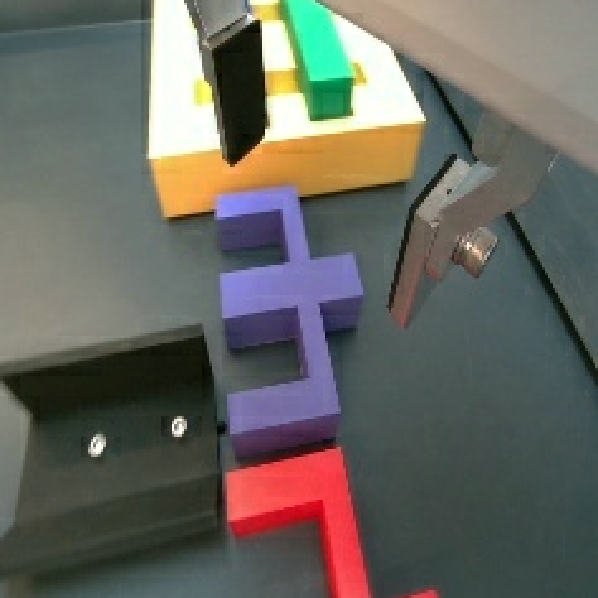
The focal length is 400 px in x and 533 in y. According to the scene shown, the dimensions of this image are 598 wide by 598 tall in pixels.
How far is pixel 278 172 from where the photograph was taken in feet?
1.114

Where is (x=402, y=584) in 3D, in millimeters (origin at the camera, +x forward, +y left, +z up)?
(226, -59, -123)

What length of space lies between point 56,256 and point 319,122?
23.7 cm

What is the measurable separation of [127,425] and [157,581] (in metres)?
0.075

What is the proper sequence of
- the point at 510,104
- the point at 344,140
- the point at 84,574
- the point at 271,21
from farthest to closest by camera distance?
the point at 271,21 > the point at 344,140 > the point at 84,574 > the point at 510,104

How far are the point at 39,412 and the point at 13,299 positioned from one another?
0.314 feet

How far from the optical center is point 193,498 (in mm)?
220

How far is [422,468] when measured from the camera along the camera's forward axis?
0.256 m

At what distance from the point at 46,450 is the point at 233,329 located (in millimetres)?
130

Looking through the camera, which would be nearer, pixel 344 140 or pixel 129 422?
pixel 129 422

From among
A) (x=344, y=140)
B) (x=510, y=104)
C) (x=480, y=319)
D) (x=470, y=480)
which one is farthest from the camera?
(x=344, y=140)

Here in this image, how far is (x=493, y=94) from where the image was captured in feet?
0.224

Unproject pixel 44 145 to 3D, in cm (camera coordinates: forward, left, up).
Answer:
(39.2, 25.8, 11.7)

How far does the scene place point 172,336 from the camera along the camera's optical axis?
0.239m

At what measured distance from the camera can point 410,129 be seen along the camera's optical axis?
0.339m

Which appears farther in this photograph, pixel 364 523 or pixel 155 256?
pixel 155 256

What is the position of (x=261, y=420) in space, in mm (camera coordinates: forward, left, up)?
(235, 23, -54)

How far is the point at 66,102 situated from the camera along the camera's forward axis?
0.426 m

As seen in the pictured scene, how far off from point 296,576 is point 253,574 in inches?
0.97

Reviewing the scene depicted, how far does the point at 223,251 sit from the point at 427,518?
8.46 inches

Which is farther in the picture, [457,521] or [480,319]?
[480,319]

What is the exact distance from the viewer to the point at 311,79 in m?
0.312

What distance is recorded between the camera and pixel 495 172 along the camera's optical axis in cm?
9.8
